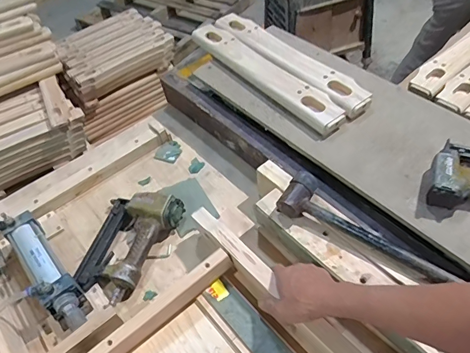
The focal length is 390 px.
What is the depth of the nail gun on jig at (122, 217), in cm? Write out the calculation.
Endpoints: (168, 194), (111, 305)
Real size: about 24.3 cm
Apparent size = sqrt((168 - 111)^2 + (305 - 194)^2) = 125 px
Depth = focal length * real size / apparent size = 390 * 24.3 / 125 = 75.8 cm
